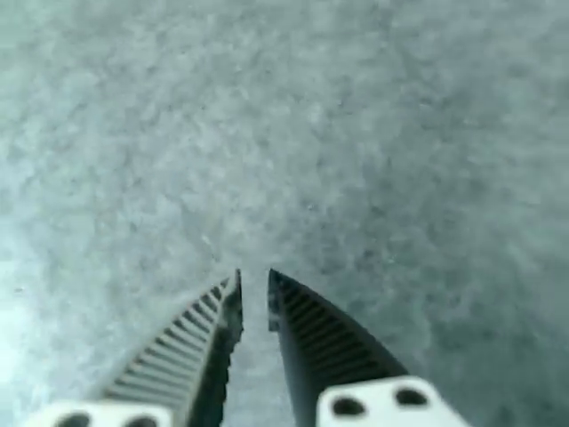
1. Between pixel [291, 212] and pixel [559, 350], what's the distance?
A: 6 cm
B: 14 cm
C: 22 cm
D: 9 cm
D
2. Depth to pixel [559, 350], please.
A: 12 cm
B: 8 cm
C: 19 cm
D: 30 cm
A
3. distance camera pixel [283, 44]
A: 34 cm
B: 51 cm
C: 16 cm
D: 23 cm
C
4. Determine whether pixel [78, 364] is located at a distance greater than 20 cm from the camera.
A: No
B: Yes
A
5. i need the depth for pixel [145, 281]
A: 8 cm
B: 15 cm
B
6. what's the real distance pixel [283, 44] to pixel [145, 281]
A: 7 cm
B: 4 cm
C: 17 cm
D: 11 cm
D
